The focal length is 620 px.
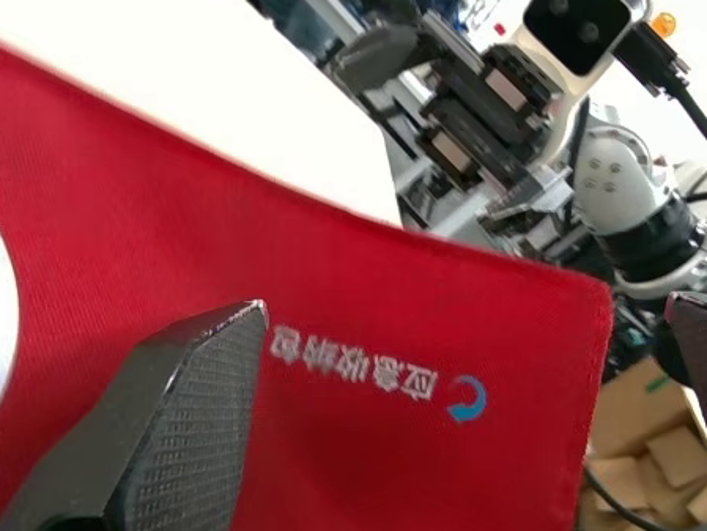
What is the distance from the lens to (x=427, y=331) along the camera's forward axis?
124mm

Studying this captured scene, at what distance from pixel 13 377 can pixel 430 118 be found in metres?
0.207

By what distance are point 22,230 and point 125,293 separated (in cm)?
1.9

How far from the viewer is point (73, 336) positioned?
0.102m

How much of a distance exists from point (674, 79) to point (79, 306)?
0.800 feet

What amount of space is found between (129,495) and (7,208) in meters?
0.068

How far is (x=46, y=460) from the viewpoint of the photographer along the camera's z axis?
0.211 feet

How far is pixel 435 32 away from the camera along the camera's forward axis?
0.256 m

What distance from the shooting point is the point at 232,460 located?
89mm

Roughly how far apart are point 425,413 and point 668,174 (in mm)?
284

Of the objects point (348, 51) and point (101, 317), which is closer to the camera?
point (101, 317)

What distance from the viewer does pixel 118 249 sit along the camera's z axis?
11.5 cm

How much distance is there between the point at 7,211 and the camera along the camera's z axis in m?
0.107

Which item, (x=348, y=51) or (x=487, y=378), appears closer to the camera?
(x=487, y=378)

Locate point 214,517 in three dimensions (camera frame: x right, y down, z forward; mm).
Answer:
(-18, 32, 81)

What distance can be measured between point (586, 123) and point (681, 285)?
0.113 m

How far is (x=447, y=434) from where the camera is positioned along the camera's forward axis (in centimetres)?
11.5

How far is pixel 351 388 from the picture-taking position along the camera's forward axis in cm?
11.7

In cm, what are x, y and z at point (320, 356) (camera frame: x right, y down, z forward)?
(-0.6, 1.7, 11.9)

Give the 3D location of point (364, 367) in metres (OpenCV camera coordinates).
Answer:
(0.002, 0.020, 0.119)
